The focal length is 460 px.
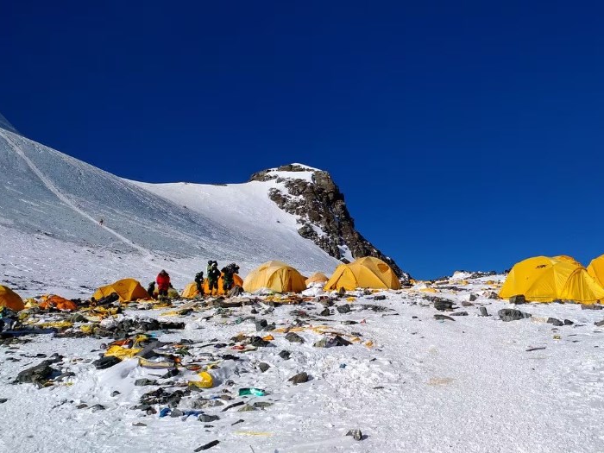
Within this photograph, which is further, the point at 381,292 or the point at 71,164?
the point at 71,164

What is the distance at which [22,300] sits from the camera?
2032 cm

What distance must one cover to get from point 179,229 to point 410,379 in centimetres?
5595

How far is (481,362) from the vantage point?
31.0 ft

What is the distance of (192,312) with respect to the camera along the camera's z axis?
17.1m

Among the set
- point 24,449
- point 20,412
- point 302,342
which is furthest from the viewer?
point 302,342

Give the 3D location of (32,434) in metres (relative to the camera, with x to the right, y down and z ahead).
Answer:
(-3.88, 2.99, 6.68)

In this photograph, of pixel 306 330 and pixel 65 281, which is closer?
pixel 306 330

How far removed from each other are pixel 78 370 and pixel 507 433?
7856 mm

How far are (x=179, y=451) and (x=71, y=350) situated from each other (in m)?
6.39

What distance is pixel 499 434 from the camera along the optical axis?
6122 millimetres

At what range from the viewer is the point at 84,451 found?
20.2 feet

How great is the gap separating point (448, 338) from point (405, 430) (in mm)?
5652

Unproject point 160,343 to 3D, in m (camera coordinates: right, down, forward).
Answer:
(-3.35, 2.78, 10.94)

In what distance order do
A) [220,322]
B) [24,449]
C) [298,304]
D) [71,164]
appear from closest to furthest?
[24,449] → [220,322] → [298,304] → [71,164]

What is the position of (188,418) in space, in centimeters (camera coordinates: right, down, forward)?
(-174, 295, 709)

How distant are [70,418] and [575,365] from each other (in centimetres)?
902

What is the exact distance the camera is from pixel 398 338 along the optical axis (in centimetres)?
1154

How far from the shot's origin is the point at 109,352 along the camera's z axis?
34.3 ft

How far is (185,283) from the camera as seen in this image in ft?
121

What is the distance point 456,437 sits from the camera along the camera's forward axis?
6053mm

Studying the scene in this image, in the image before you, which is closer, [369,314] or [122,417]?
[122,417]

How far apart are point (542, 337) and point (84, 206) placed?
55053 mm
